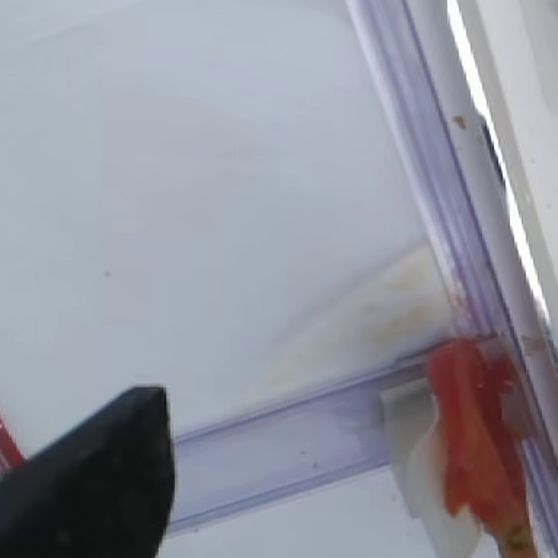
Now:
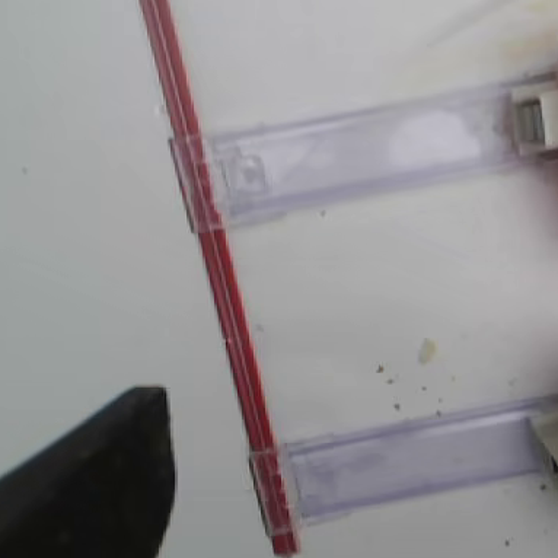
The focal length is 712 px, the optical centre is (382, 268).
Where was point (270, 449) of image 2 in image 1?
out of view
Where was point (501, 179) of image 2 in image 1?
[392, 469]
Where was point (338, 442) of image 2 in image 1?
out of view
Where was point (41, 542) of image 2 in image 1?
on the gripper
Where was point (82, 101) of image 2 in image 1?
out of view
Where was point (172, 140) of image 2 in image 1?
hidden
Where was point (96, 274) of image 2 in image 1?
out of view
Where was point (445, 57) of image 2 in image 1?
[298, 355]
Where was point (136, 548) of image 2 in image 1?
on the gripper
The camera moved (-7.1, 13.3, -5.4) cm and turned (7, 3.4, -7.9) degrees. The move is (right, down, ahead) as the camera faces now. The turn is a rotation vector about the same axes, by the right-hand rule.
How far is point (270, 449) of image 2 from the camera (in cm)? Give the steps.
Match in image 1: out of view, so can't triangulate
Estimated depth ≈ 31.1 cm
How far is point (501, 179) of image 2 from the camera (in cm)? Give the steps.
Match in image 1: (392, 469)
Lens distortion: small
Without the rotation = (392, 469) rotated by (-7, -3.4, 7.9) degrees = (314, 564)
Shift in y = 564 - 179 = 385 px
Pixels from centre = 564 - 268 = 296 px
Depth = (focal length × move down - pixels from centre × move ahead) / shift = (712 × 13.3 - 296 × (-5.4)) / 385 = (9469.6 - (-1598.4)) / 385 = 11068 / 385 = 28.7 cm
